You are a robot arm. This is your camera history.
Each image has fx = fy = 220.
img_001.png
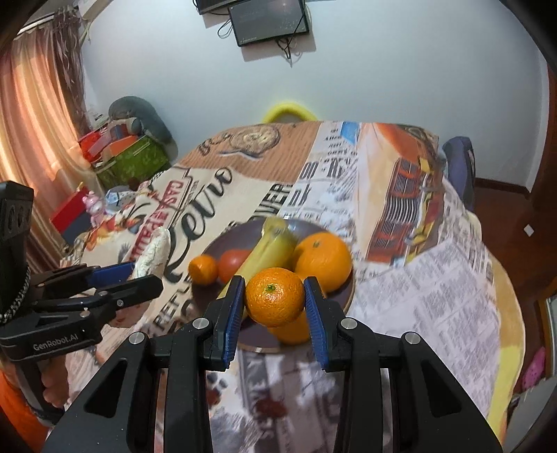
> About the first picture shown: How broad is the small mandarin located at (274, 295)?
around 1.2 inches
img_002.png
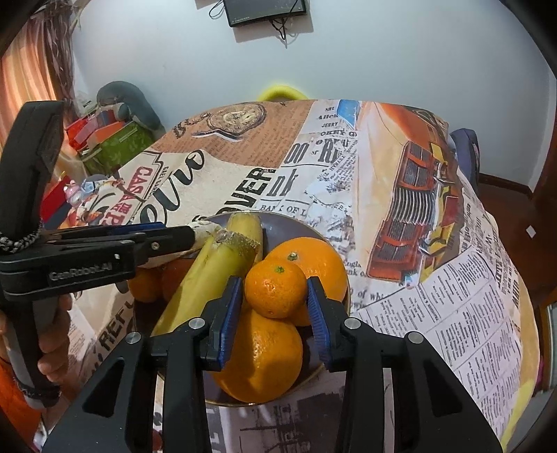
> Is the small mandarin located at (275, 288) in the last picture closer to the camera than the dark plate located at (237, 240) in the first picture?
yes
